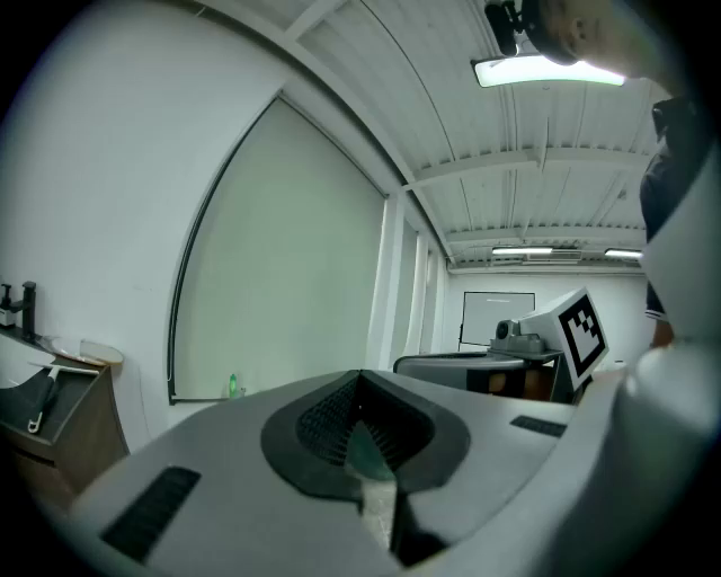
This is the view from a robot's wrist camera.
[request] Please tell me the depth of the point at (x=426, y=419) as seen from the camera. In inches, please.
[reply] 2.0in
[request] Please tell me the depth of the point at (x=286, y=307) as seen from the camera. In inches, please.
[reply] 41.1in
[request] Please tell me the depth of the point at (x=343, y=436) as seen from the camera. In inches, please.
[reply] 3.1in
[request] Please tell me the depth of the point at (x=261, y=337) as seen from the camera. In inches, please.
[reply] 36.0in
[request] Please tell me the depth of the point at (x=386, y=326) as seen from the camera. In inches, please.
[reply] 65.2in
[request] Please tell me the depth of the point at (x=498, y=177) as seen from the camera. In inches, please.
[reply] 63.9in
